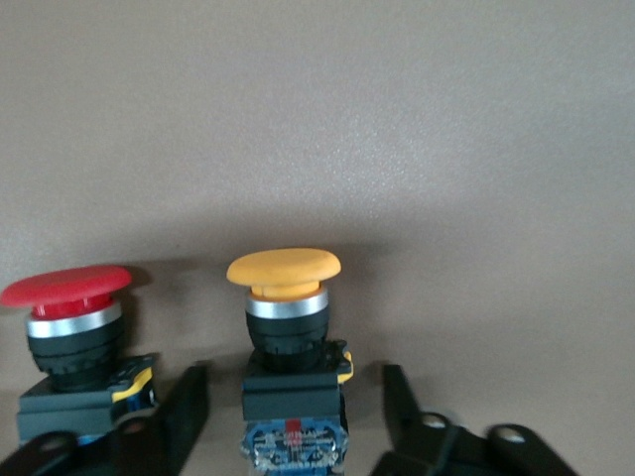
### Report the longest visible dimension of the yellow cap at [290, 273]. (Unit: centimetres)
about 3.8cm

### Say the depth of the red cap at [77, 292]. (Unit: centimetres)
about 12.8cm

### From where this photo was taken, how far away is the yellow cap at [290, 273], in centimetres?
about 13.0cm

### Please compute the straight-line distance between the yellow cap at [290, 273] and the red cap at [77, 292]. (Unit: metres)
about 0.072m

